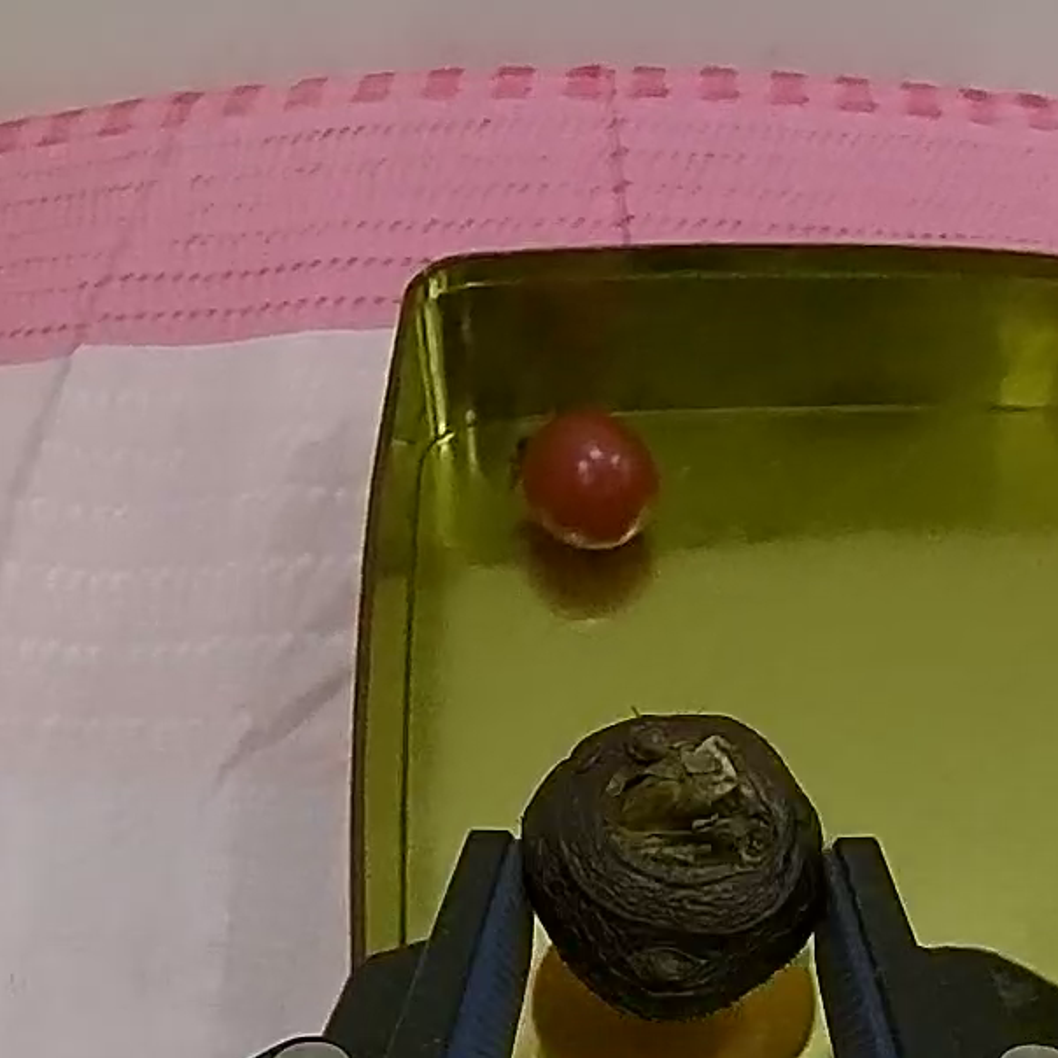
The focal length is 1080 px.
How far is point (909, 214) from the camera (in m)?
0.327
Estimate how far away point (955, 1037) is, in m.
0.083
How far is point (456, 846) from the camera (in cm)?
18.5
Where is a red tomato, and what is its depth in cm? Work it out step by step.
Pixel: (589, 477)
Edge pixels: (522, 448), (649, 507)
Span in pixels = √((649 − 522)² + (507 − 448)²) = 140 px
Actual span ≈ 2.8 cm
Depth = focal length × actual span ÷ span in pixels = 1080 × 2.8 ÷ 140 = 21.6 cm
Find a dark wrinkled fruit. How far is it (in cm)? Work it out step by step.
Pixel: (666, 848)
Edge pixels: (594, 734), (753, 988)
Span in pixels = √((753 − 594)² + (988 − 734)²) = 300 px
Actual span ≈ 3.3 cm
Depth = focal length × actual span ÷ span in pixels = 1080 × 3.3 ÷ 300 = 11.9 cm
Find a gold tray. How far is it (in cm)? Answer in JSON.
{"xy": [920, 556], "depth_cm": 23.3}
